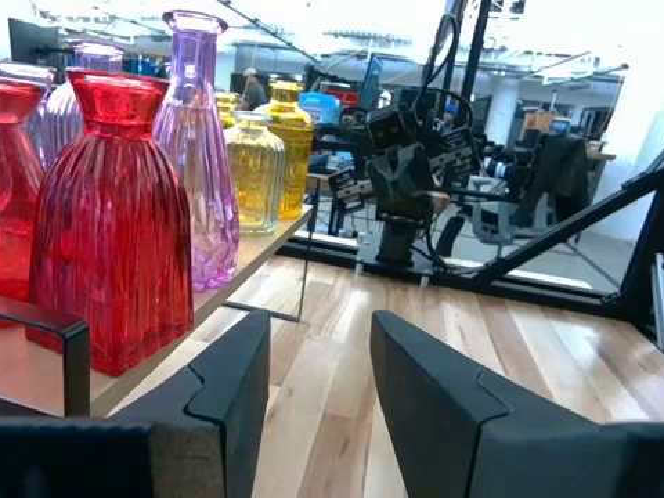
how far up or down should you move the gripper, in its own frame, to line up on the yellow vase at column 291, row 125? Use a full sentence. Answer: Seen from the wrist camera, the yellow vase at column 291, row 125 sits off the gripper axis vertically, at 2.6 centimetres up.
Is the red vase at column 112, row 248 rightward of where the gripper currently is? Answer: no
Forward distance along the approach axis, fingertips to the red vase at column 112, row 248? Use a full sentence. Answer: Along where the gripper points, the separation between its tips and the red vase at column 112, row 248 is 6.1 centimetres.
Along the approach axis only, how far from the fingertips to the yellow vase at column 291, row 125? Use a full sentence. Answer: The fingertips would draw even with the yellow vase at column 291, row 125 after a forward move of 31.8 centimetres.
In which direction and by how much should the end effector translate sideways to align with the yellow vase at column 291, row 125? Use a full sentence. Answer: The left-right offset of the yellow vase at column 291, row 125 with respect to the end effector is 0.7 centimetres to the left.
